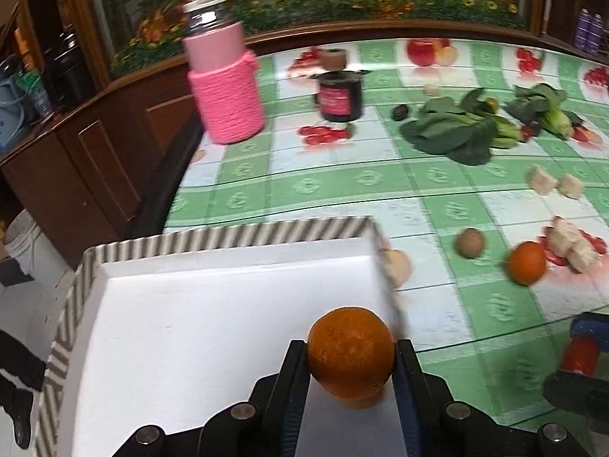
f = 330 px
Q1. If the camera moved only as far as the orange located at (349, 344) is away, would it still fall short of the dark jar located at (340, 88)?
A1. yes

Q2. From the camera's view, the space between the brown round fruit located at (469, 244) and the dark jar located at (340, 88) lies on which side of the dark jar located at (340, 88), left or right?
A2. right

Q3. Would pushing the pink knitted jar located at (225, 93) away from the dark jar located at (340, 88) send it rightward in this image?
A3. no

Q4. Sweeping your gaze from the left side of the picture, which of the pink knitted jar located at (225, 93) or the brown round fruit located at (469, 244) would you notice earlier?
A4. the pink knitted jar

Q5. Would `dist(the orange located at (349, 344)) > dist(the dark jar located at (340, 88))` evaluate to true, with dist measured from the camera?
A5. no

